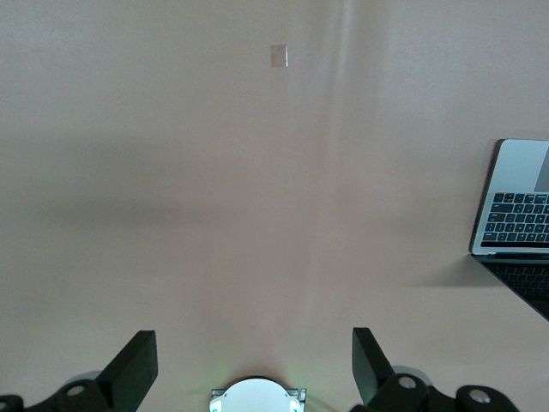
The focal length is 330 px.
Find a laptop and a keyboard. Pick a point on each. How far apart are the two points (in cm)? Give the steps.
Laptop: pixel (509, 242), depth ≈ 60.5 cm
Keyboard: pixel (517, 223), depth ≈ 59.3 cm
Offset across the image ≈ 3.6 cm
Depth offset = 60.5 - 59.3 = 1.2 cm
Total distance = √(offset across the image² + depth offset²) = √(3.6² + 1.2²) = 3.8 cm
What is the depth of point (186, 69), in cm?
47.4
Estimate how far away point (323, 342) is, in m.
0.659
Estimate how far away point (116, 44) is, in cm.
45.7
